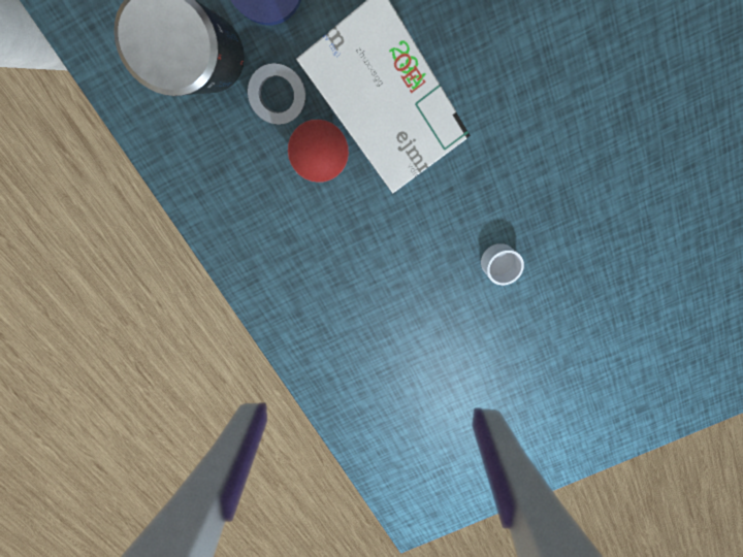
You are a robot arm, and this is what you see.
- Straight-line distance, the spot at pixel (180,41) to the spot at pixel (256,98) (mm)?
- 114 mm.
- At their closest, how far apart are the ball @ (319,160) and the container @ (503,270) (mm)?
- 188 mm.
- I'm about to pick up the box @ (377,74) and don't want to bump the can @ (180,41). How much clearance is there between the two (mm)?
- 55 mm.
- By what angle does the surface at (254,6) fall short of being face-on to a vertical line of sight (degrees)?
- 0 degrees.
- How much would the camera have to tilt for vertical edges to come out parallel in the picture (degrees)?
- 66 degrees.
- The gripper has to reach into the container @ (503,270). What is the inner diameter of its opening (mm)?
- 36 mm.
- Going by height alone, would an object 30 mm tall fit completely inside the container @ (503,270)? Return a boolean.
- False
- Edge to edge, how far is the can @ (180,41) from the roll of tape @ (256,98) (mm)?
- 11 mm.
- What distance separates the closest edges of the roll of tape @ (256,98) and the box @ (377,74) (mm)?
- 10 mm.
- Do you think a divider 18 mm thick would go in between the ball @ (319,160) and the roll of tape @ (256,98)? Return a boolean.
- False
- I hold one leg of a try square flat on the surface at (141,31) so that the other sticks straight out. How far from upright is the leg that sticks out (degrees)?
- 0 degrees.
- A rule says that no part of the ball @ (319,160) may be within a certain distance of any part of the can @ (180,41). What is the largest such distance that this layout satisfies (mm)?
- 66 mm.
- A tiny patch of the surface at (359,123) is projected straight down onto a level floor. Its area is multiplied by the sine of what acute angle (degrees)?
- 90 degrees.
